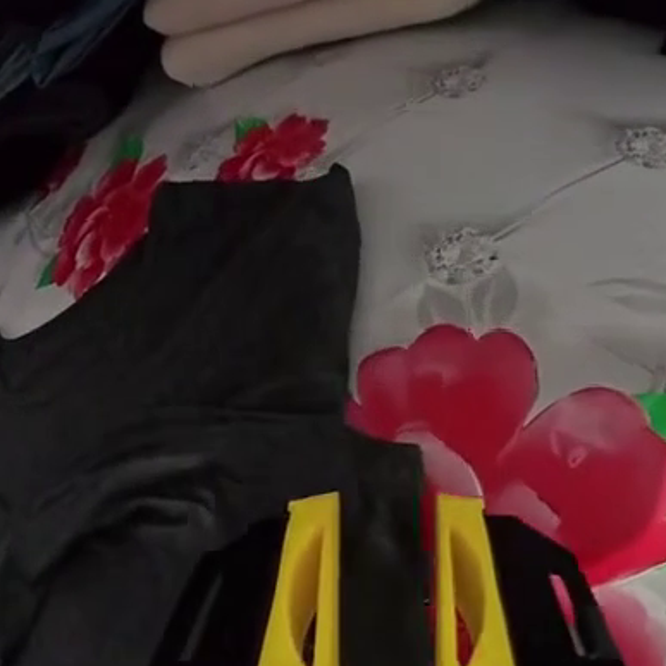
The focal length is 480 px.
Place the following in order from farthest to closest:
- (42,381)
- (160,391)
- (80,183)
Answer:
(80,183), (42,381), (160,391)

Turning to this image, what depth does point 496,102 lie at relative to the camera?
0.836ft

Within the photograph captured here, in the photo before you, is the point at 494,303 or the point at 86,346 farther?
the point at 86,346

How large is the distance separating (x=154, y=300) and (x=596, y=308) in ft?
0.783

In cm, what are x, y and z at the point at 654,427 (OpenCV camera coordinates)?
(11.6, 2.6, 15.0)

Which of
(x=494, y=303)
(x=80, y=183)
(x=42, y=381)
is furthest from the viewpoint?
(x=80, y=183)

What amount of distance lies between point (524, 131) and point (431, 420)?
0.527ft

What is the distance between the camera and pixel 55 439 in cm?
29.1

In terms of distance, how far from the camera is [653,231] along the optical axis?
0.186 m

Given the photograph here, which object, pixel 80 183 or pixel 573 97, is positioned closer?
pixel 573 97

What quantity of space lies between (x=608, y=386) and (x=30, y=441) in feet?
1.158

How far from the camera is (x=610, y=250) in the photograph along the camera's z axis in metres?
0.190

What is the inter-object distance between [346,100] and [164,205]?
0.131 m

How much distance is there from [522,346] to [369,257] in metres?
0.087

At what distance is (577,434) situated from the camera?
0.161 m

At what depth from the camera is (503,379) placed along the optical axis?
0.183 metres

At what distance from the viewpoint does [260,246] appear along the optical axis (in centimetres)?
24.4

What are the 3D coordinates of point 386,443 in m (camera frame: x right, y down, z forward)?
(0.021, 0.043, 0.189)

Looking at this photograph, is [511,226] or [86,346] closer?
[511,226]

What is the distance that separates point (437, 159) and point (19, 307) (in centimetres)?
36.3

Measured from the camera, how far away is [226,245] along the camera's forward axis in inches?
10.95

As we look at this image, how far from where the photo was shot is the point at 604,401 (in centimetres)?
16.2

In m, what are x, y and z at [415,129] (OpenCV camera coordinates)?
(0.043, -0.115, 0.268)
